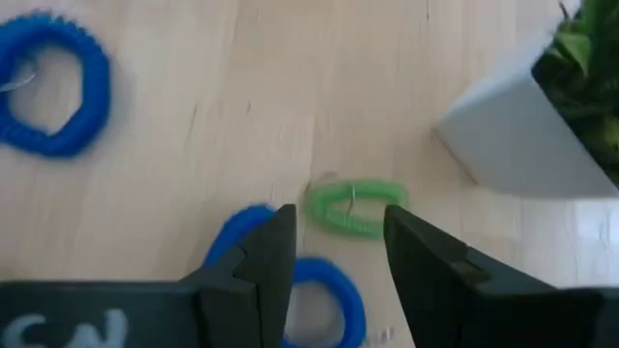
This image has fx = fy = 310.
By my estimate, point <361, 232> is 16.0 centimeters from the camera.
Measured from the camera, point <311, 146> is 16.0 centimeters away.
Of point <545, 72> and point <486, 302>, the one sitting further away is point <545, 72>.
The range from the camera to point <418, 284> is 7.9 centimeters.
The distance separating point <388, 309> and point <361, 232> is roughly 4.1 centimeters.
